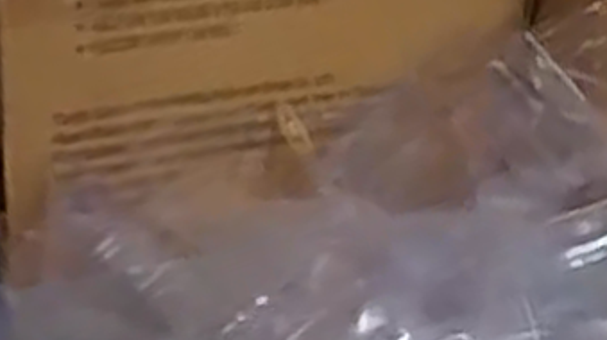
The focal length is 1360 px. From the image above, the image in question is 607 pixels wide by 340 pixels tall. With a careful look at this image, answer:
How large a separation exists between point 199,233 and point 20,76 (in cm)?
10.6

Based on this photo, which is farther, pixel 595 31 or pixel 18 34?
pixel 595 31

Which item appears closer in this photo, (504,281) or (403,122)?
(504,281)

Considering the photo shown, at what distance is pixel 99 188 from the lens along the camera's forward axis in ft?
2.090

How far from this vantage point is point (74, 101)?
2.008 feet

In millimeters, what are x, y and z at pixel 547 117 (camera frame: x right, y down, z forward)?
(121, -26, 671)

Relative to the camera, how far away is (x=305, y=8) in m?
0.645

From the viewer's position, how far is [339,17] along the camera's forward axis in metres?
0.653

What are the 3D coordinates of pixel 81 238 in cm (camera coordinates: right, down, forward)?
(-10.5, 3.2, 64.1)

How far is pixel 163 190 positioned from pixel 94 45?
0.089 meters

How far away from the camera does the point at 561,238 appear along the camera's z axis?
61.1 cm

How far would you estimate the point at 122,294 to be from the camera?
2.015ft

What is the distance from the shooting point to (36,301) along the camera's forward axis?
0.620 meters

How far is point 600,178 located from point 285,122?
15.7 centimetres

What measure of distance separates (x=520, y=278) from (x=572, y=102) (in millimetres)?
107

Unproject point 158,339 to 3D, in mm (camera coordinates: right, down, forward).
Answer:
(-63, 74, 593)

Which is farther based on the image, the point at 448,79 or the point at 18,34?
the point at 448,79

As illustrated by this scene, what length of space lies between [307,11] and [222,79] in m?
0.051

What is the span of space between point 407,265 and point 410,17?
13.4cm

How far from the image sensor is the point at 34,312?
615 millimetres

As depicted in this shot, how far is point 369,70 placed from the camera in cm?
67.5
